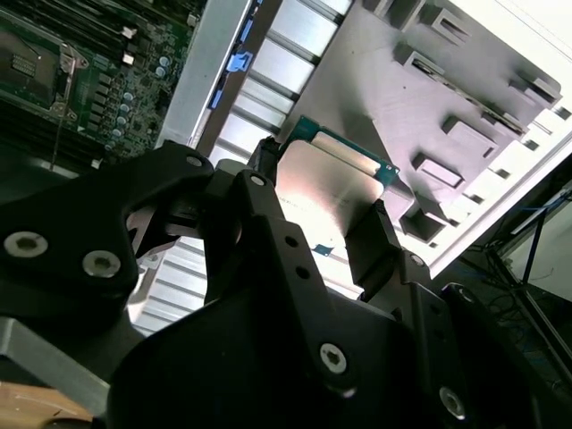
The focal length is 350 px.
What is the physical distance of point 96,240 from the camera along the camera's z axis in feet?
0.227

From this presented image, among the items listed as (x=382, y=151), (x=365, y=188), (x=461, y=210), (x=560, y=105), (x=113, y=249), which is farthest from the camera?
(x=461, y=210)

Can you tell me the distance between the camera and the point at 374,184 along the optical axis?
147 mm

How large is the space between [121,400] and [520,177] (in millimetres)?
459

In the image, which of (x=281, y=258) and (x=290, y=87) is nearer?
(x=281, y=258)

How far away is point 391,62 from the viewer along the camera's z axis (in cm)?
32.3

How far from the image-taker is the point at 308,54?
1.070 feet

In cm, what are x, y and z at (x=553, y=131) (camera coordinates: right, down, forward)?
(28.2, -8.5, 36.8)

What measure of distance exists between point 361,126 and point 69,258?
0.329m

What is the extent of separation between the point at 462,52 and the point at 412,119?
71 mm

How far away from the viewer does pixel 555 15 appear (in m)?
0.302

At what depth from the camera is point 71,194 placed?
7.7 cm

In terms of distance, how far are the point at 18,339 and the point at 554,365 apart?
1.387 metres

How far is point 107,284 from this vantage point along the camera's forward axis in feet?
0.205

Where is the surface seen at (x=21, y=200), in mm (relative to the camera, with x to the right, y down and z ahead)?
(-52, -2, 70)

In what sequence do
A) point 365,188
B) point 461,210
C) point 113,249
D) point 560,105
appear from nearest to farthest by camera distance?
1. point 113,249
2. point 365,188
3. point 560,105
4. point 461,210

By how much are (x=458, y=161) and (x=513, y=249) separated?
1240 mm

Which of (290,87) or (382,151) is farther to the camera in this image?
(290,87)

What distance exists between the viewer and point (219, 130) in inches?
13.83

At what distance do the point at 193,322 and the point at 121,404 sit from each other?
18mm

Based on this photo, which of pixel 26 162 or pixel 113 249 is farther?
pixel 26 162

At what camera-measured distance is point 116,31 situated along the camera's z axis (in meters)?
0.296

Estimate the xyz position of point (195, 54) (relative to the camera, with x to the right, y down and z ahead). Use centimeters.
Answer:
(-4.3, -7.6, 16.9)
